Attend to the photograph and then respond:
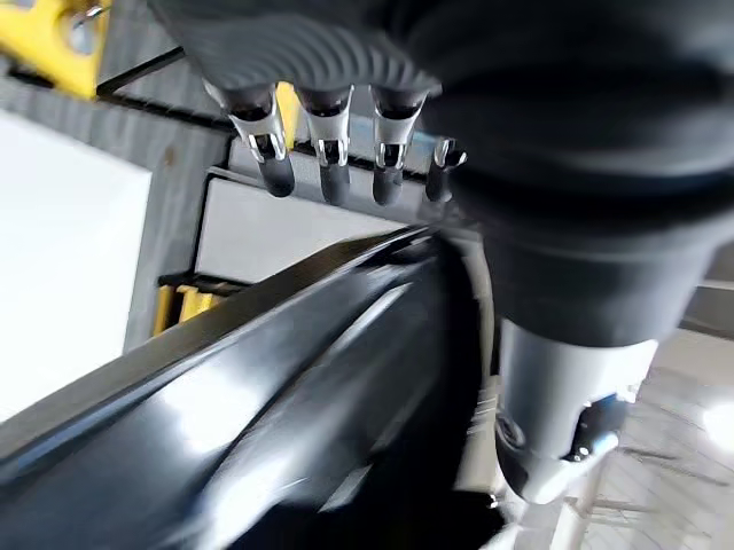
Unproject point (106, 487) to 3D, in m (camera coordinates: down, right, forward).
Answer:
(0.047, -0.062, 0.079)

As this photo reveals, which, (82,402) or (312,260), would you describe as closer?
(82,402)

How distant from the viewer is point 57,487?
71 mm

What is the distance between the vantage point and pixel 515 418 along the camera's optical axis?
0.286ft

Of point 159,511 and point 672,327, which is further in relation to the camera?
point 159,511

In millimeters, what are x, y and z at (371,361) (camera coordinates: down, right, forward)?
(33, -2, 144)

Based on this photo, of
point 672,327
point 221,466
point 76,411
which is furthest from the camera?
point 221,466

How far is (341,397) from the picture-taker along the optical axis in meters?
0.14

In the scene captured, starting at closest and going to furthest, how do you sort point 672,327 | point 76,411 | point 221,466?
point 672,327 < point 76,411 < point 221,466

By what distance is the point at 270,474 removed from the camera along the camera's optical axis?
115mm

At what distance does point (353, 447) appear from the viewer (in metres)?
0.14

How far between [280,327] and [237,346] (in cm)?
1.4

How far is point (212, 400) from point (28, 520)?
0.04 m

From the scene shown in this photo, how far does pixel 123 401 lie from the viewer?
7.9 cm

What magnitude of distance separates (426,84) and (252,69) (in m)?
0.04

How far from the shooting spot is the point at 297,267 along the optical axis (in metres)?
0.12

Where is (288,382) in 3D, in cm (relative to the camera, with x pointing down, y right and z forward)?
(3.3, -2.9, 11.5)

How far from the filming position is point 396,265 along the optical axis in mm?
134

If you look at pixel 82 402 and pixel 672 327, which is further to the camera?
pixel 82 402

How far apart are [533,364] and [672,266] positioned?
0.093 ft

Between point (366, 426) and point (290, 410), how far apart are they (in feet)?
0.14

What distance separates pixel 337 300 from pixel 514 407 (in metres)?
0.06

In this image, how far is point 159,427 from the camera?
3.35 inches
